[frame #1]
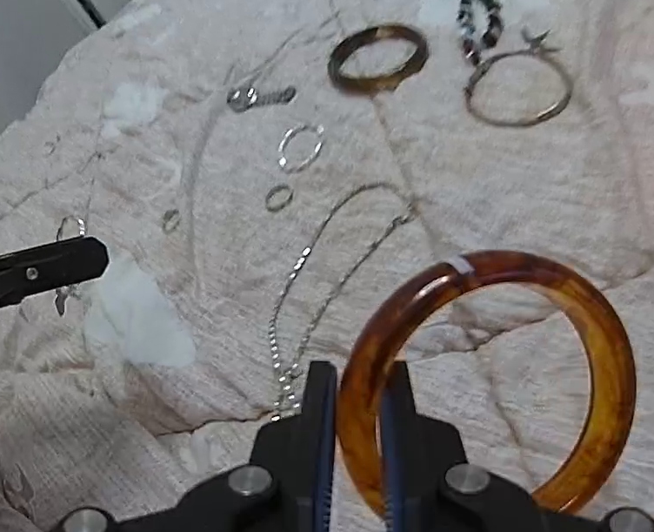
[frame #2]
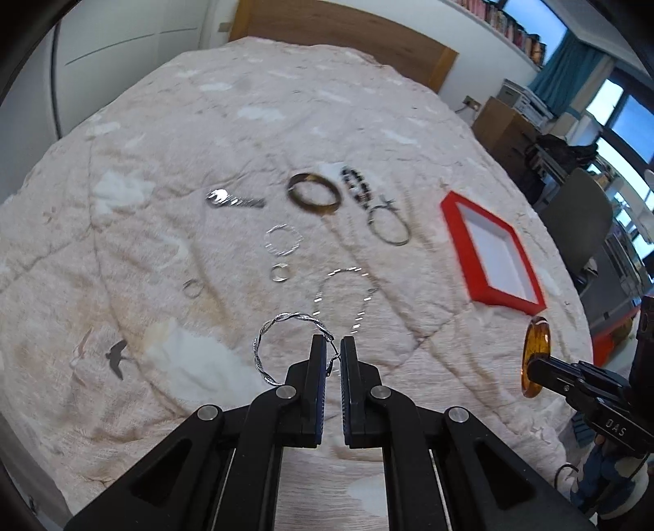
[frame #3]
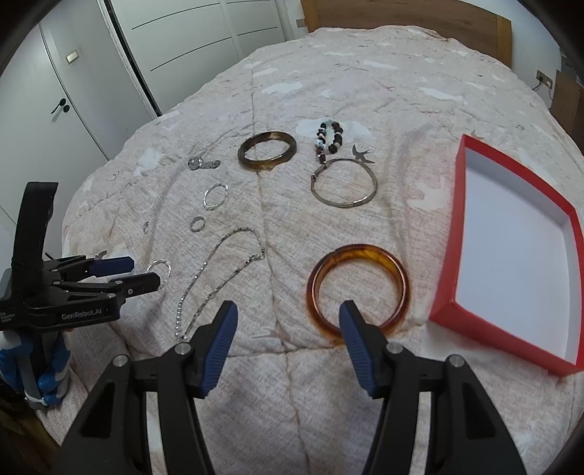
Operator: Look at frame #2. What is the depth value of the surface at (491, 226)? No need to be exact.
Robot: 0.45 m, roughly.
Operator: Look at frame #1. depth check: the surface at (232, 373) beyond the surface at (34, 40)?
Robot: No.
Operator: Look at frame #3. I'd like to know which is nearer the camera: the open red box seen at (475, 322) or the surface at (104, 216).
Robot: the open red box seen at (475, 322)
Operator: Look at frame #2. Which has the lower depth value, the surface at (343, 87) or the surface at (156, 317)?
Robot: The closer one is the surface at (156, 317).
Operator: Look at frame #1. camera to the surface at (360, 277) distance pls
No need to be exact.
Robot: I'd say 0.29 m.
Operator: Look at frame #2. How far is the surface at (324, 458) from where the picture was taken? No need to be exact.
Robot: The camera is 0.17 m from the surface at (324, 458).
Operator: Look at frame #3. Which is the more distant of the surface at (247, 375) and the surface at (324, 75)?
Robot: My answer is the surface at (324, 75).
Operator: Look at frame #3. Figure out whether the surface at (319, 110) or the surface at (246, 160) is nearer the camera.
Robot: The surface at (246, 160) is nearer the lens.
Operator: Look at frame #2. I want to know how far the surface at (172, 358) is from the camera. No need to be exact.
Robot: Around 0.17 m.
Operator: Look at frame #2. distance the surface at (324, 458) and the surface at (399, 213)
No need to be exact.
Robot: 0.33 m or so.
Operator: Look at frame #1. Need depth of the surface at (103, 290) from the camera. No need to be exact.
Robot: It's roughly 0.36 m from the lens.
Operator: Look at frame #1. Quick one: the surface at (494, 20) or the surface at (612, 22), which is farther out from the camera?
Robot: That's the surface at (494, 20).
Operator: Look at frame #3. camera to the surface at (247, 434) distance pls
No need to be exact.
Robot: It's roughly 0.12 m from the lens.
